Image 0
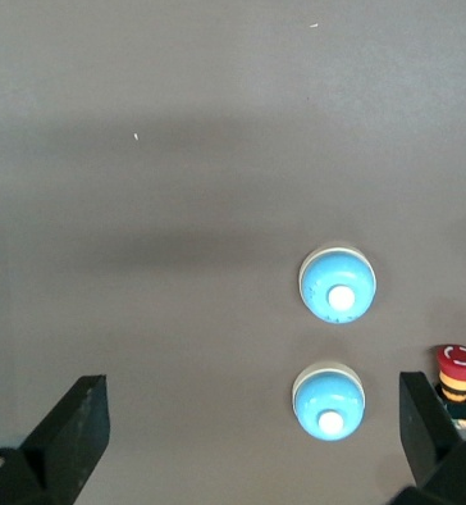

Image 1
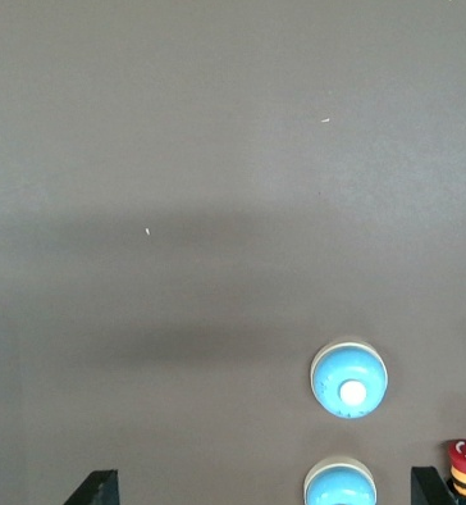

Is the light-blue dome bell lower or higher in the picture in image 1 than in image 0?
Lower
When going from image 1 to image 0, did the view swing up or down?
Down
